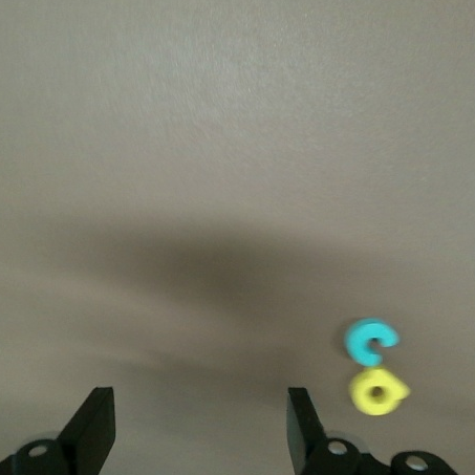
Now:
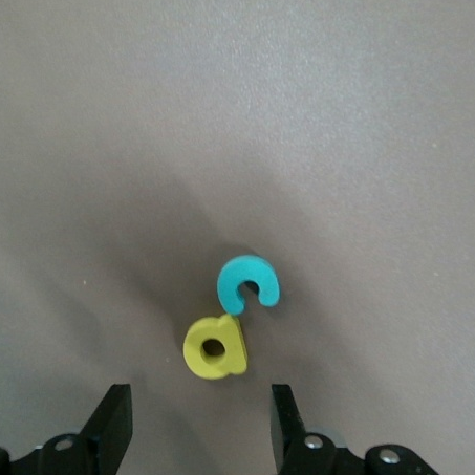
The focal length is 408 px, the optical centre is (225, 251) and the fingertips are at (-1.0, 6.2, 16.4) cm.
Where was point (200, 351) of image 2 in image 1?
[367, 398]
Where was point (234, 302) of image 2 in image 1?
[368, 356]
